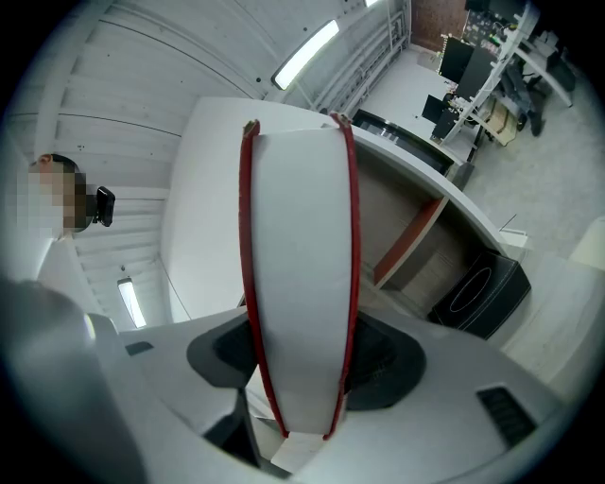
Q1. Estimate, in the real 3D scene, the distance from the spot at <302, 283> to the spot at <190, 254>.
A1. Around 125.0 centimeters, point to point.

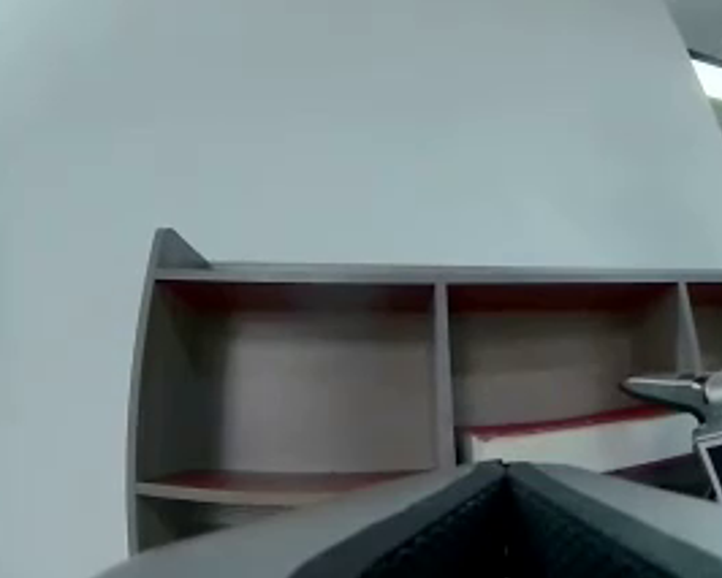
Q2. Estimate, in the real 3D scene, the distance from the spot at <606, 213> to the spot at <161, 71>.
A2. Around 83.5 centimeters, point to point.

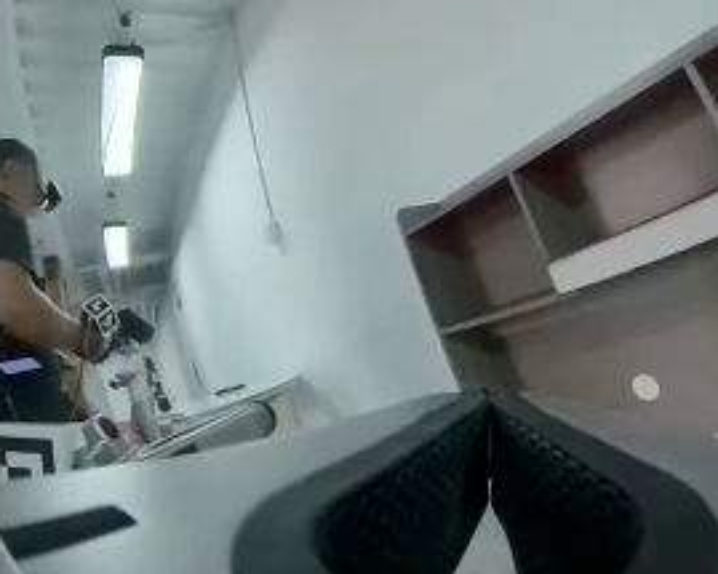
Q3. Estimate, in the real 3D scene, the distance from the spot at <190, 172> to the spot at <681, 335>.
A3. Around 341.1 centimeters, point to point.

